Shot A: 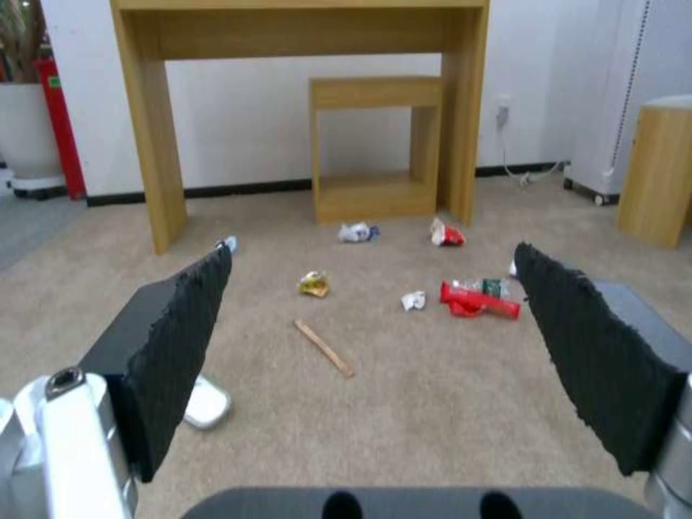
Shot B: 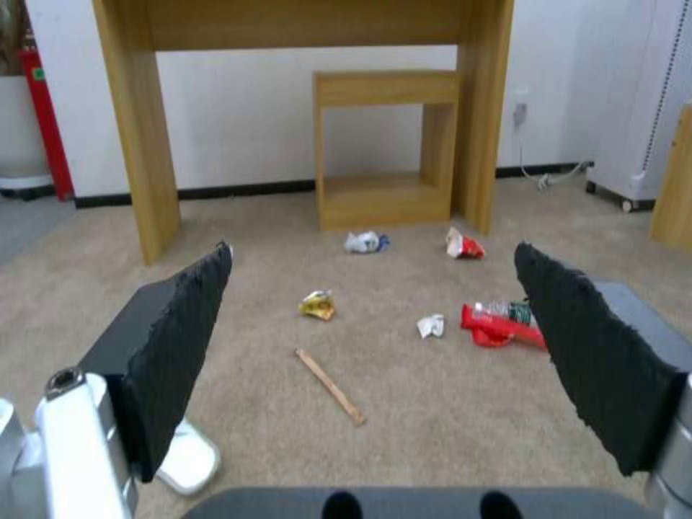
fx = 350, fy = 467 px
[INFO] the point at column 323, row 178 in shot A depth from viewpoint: 1.88 m
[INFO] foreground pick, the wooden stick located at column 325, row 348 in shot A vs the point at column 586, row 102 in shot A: The wooden stick located at column 325, row 348 in shot A
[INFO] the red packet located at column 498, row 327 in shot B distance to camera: 0.89 m
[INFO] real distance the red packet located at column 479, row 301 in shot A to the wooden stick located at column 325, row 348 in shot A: 0.46 m
